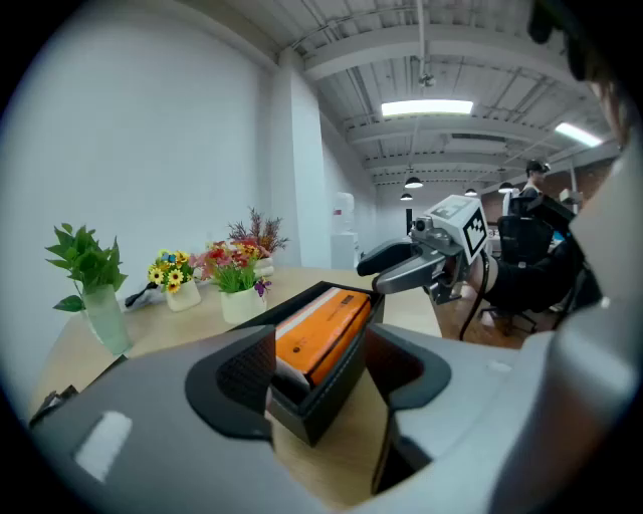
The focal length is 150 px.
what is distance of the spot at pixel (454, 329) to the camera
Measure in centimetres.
106.8 cm
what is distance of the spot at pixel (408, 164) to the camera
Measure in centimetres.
347.8 cm
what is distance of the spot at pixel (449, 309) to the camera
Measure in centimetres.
137.4 cm
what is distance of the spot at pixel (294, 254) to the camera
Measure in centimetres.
117.6 cm
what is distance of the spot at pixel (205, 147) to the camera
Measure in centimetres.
64.6 cm
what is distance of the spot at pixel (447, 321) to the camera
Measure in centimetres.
119.6 cm
